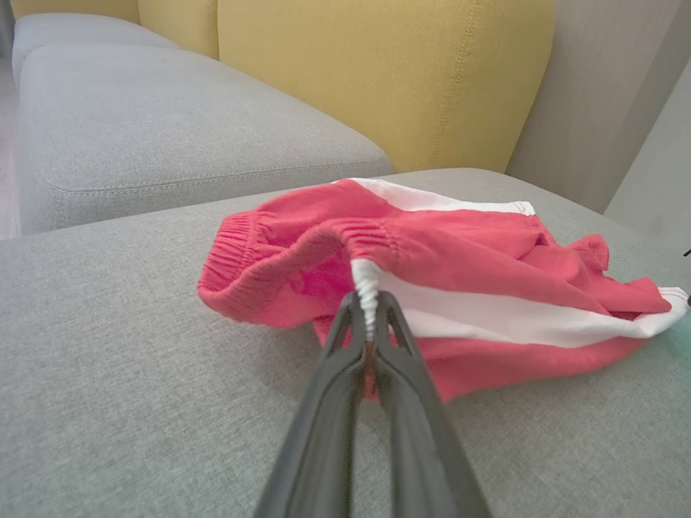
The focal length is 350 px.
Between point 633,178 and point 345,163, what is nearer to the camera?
point 345,163

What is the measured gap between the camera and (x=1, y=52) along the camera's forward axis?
7.921ft

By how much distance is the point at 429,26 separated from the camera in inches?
24.51

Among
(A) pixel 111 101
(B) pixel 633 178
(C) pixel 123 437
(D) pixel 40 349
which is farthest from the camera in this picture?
(B) pixel 633 178

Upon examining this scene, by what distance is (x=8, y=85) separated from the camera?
1867mm

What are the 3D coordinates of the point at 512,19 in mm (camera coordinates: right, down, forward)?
(291, -421, 604)

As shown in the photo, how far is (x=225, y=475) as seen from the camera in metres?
0.132

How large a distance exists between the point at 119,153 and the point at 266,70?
777mm

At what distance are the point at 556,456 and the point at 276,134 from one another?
0.572 meters

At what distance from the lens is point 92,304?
0.654ft

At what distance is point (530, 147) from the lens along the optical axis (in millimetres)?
820

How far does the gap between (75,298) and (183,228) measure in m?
0.090

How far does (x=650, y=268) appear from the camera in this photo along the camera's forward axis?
35.6cm

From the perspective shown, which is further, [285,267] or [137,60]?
[137,60]

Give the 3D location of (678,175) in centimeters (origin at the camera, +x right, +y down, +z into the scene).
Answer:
(82.0, -20.8, 80.0)

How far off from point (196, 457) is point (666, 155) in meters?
1.137

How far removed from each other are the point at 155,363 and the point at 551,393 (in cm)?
20.7

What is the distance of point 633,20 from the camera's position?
24.36 inches

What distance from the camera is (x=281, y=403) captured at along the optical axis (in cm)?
16.0

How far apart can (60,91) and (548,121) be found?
0.986 m

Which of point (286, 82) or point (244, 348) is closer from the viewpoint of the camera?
point (244, 348)

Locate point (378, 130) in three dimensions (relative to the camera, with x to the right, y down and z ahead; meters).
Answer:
(0.072, -0.276, 0.764)

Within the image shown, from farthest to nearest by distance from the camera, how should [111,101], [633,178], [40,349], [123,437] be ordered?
[633,178], [111,101], [40,349], [123,437]
